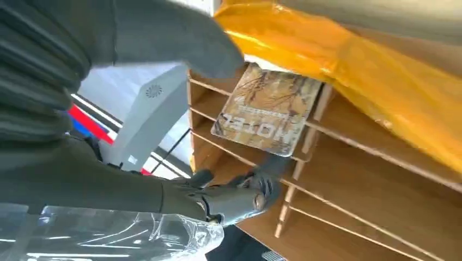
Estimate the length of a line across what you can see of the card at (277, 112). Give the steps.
Actual size ≈ 5.1 cm
Endpoints: (231, 94), (304, 123)
Size in the image = sqrt((304 - 231)^2 + (123 - 94)^2) = 79 px
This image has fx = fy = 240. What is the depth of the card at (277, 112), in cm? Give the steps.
Depth = focal length * actual size / size in the image = 240 * 5.1 / 79 = 15.5 cm
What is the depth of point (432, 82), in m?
0.12
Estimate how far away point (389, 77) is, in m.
0.12
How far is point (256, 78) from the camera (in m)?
0.17
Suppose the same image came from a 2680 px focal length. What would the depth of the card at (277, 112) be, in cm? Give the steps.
Depth = focal length * actual size / size in the image = 2680 * 5.1 / 79 = 173.0 cm
